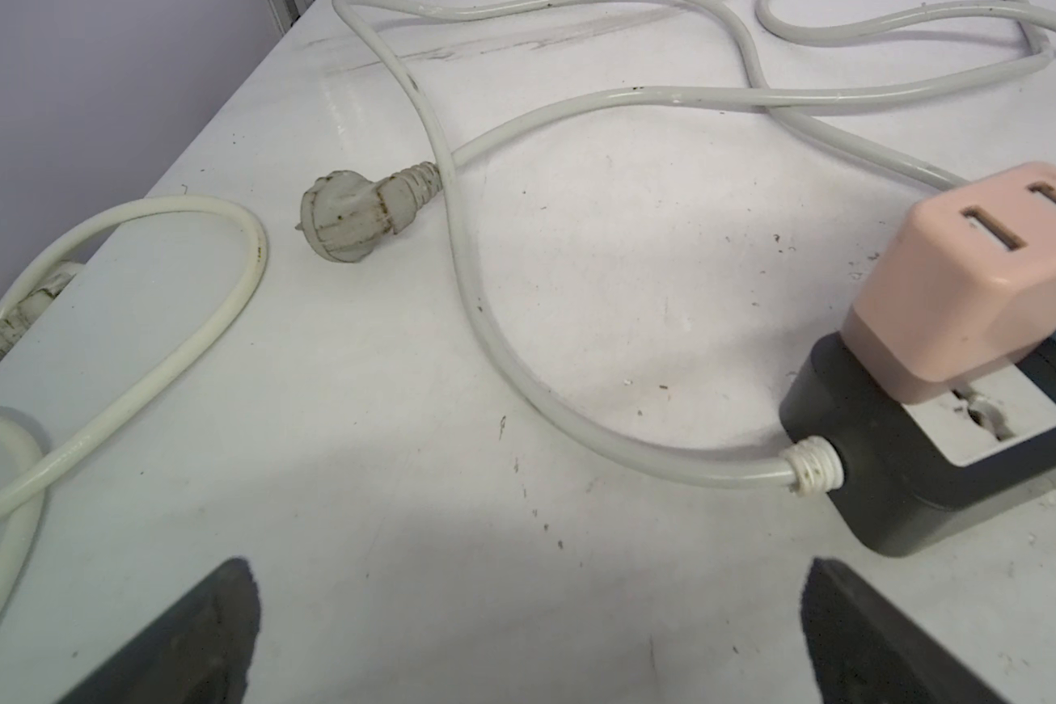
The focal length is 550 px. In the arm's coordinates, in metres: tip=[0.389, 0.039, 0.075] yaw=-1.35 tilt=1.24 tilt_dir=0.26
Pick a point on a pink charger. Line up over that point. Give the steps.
Pink charger: at (1006, 247)
Going straight down, the gripper lands at: (555, 676)
Gap right in the image ≈ 0.099 m
Gap up in the image ≈ 0.054 m
Image right, in the arm's axes = (cos(yaw), sin(yaw)) = (cos(-1.35), sin(-1.35)) = (0.219, -0.976)
Image up, in the arm's axes = (-sin(yaw), cos(yaw)) = (0.976, 0.219)
Move = gap right × image right + gap up × image up = 0.099 × (0.219, -0.976) + 0.054 × (0.976, 0.219) = (0.074, -0.085) m
Goal = tip + move = (0.389, 0.039) + (0.074, -0.085) = (0.463, -0.046) m
Length of the move = √(0.074² + (-0.085)²) = 0.113 m
Lined up before the move (within 0.02 m)? 0.113 ≥ 0.02, so no
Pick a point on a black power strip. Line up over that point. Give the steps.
Black power strip: at (909, 497)
Going straight down, the gripper lands at: (555, 676)
Gap right in the image ≈ 0.086 m
Gap up in the image ≈ 0.026 m
Image right, in the arm's axes = (cos(yaw), sin(yaw)) = (cos(-1.35), sin(-1.35)) = (0.219, -0.976)
Image up, in the arm's axes = (-sin(yaw), cos(yaw)) = (0.976, 0.219)
Move = gap right × image right + gap up × image up = 0.086 × (0.219, -0.976) + 0.026 × (0.976, 0.219) = (0.044, -0.078) m
Goal = tip + move = (0.389, 0.039) + (0.044, -0.078) = (0.433, -0.039) m
Length of the move = √(0.044² + (-0.078)²) = 0.090 m
Lined up before the move (within 0.02 m)? 0.090 ≥ 0.02, so no
